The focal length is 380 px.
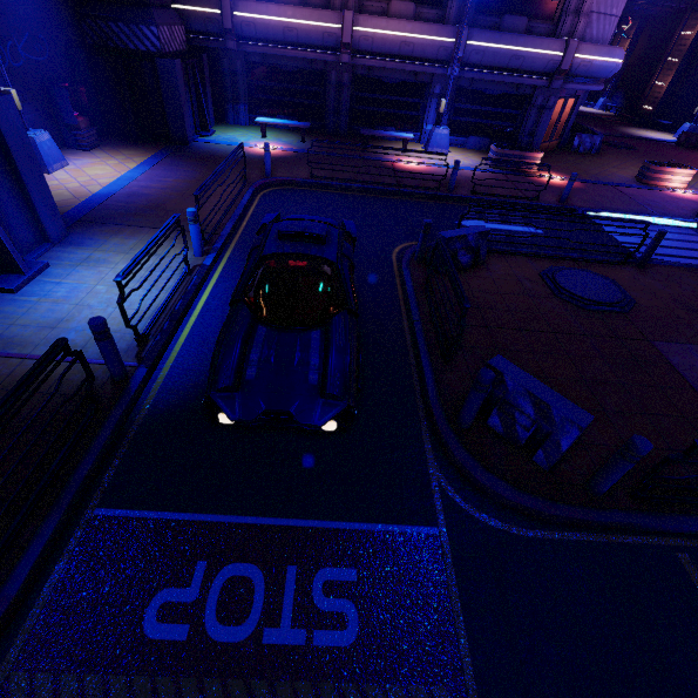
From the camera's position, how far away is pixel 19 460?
3911 mm

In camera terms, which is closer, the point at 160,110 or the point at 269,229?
the point at 269,229

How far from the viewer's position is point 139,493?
4.59 metres

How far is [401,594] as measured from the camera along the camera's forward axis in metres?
4.04

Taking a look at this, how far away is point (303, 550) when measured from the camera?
4.27 meters

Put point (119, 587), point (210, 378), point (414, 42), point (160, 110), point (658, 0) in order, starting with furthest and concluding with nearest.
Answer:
1. point (658, 0)
2. point (414, 42)
3. point (160, 110)
4. point (210, 378)
5. point (119, 587)

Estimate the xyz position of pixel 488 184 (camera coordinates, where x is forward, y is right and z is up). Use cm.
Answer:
(1548, 567, 666)

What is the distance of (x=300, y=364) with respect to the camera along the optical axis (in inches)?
197

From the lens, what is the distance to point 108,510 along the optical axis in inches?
173

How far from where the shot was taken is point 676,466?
551cm

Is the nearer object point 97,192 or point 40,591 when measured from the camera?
point 40,591

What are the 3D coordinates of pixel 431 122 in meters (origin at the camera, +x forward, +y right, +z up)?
(19.26, 4.14, 11.42)

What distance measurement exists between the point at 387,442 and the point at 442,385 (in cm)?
148

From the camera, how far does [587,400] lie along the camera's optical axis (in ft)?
20.9

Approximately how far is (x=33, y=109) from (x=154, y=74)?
4334 mm

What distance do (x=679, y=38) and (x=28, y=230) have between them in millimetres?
47667

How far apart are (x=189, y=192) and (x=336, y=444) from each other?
10.0 metres

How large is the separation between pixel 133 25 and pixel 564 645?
66.5ft

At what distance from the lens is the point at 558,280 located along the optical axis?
9.38 metres

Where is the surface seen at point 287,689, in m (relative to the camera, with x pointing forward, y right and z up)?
(3.36, -0.56, -3.11)

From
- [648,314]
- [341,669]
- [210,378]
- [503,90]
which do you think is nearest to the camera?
[341,669]

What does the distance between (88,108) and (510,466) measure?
17766 mm
